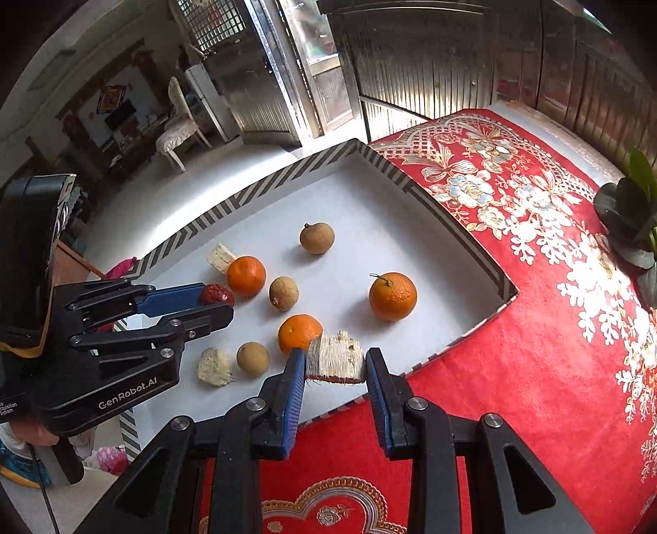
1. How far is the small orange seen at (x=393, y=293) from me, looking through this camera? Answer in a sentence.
From the look of it, the small orange seen at (x=393, y=293) is 15.4cm from the camera.
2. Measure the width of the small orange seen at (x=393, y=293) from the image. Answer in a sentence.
The breadth of the small orange seen at (x=393, y=293) is about 3.2cm.
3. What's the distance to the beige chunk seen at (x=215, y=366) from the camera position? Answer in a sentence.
The camera sees the beige chunk seen at (x=215, y=366) at a depth of 17.2cm.
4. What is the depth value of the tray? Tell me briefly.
From the lens, the tray is about 21.6cm away.
